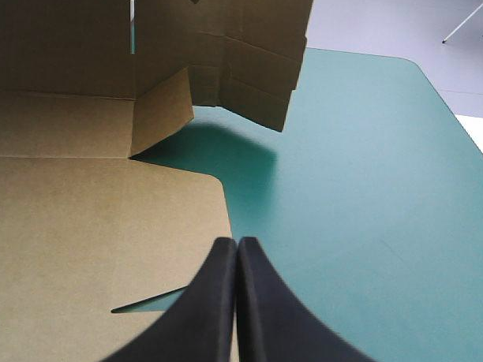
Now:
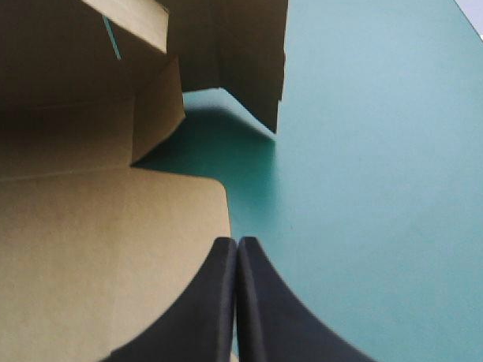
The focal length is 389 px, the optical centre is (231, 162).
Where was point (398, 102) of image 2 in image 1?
[368, 139]
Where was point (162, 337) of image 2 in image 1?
on the gripper
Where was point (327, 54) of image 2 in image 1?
[305, 93]
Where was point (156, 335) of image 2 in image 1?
on the gripper
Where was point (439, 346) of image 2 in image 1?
[402, 349]
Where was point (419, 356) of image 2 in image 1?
[382, 356]
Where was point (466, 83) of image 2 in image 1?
[427, 130]
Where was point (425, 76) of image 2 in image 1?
[392, 121]
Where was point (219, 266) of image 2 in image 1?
on the gripper
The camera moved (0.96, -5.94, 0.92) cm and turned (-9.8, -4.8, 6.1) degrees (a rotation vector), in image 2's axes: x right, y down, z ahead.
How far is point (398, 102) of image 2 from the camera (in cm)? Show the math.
Match in image 1: (368, 139)
Lens distortion: small
Without the rotation = (368, 139) rotated by (9.8, 4.8, -6.1) degrees = (403, 52)
Disparity in y = 52 - 102 = -50 px
Pixels from centre = 52 - 162 = -110 px
Depth = (focal length * move down - pixels from centre * move ahead) / disparity = (389 * (-5.94) - (-110) * 0.92) / (-50) = (-2310.66 - (-101.2)) / (-50) = -2209.46 / (-50) = 44.2 cm
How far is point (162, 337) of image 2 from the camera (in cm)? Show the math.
Match in image 1: it moves with the camera, so can't triangulate
Depth by eye ≈ 6.8 cm
